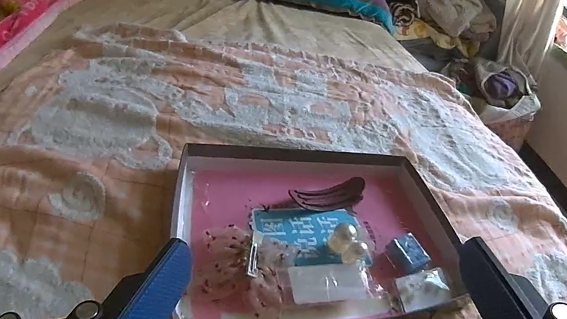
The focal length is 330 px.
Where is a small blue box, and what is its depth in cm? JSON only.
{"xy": [407, 251], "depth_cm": 33.4}
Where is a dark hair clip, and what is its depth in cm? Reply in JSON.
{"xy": [327, 192], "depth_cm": 40.2}
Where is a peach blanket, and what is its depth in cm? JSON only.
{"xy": [57, 240], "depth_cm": 24.0}
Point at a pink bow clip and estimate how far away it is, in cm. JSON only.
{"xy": [239, 272], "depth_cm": 26.2}
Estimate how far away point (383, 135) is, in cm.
56.8
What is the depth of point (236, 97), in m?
0.536
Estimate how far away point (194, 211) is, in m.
0.333
